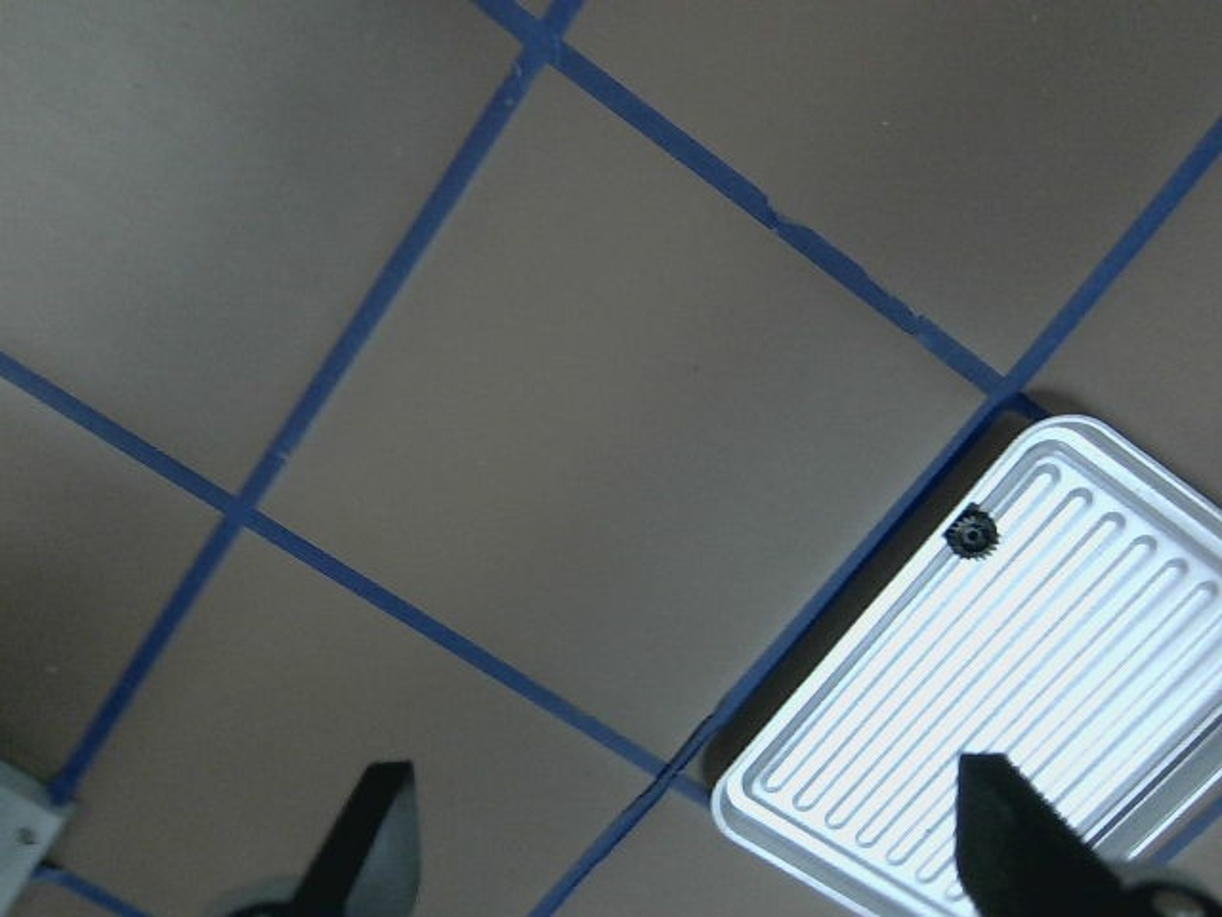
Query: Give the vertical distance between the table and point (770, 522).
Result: Around 0.0 centimeters.
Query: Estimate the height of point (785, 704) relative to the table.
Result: Around 1.5 centimeters.
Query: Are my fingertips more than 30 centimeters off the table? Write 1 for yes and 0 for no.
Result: 0.
